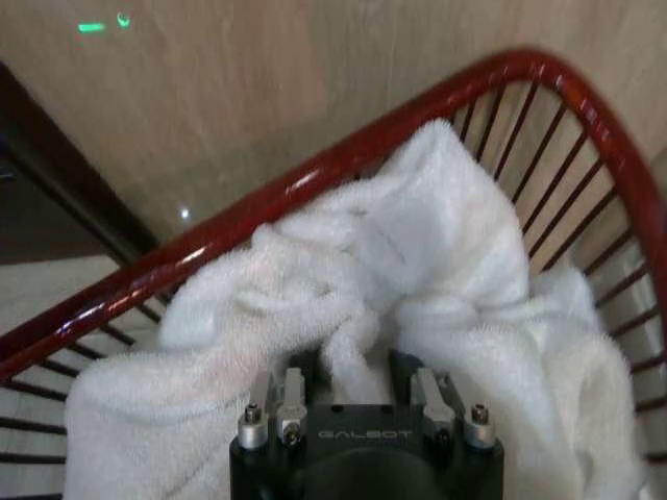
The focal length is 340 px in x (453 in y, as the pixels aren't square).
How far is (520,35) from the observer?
248mm

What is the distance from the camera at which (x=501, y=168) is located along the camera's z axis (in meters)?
0.343

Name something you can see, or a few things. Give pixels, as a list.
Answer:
- towel [438, 261]
